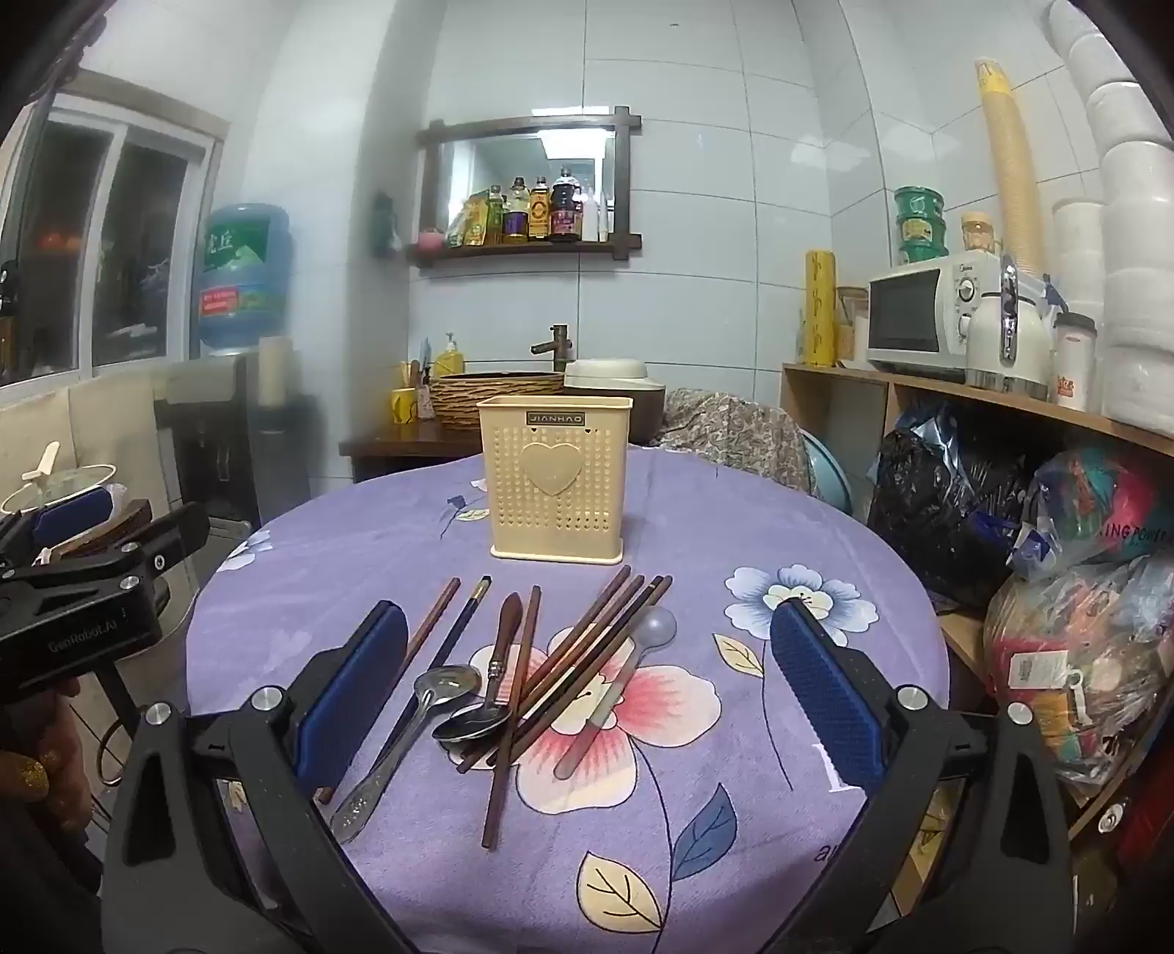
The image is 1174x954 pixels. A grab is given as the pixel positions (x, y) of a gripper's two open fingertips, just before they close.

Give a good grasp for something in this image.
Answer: [[445, 710], [508, 757]]

